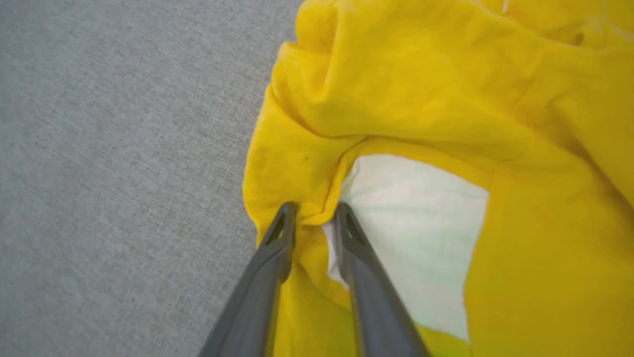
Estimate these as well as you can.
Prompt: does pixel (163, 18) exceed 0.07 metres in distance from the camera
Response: Yes

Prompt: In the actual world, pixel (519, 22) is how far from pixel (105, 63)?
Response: 0.188 metres

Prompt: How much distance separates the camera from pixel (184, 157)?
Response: 0.106 metres

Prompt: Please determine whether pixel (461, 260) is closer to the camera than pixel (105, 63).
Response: Yes

